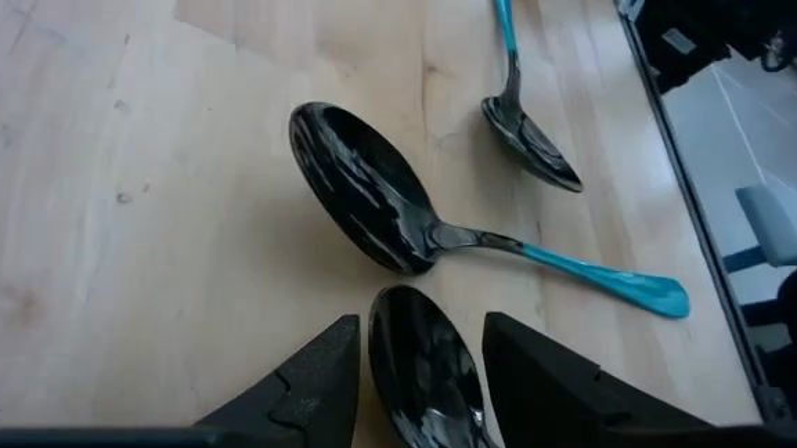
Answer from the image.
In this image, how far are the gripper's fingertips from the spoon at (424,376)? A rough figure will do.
Around 1 cm.
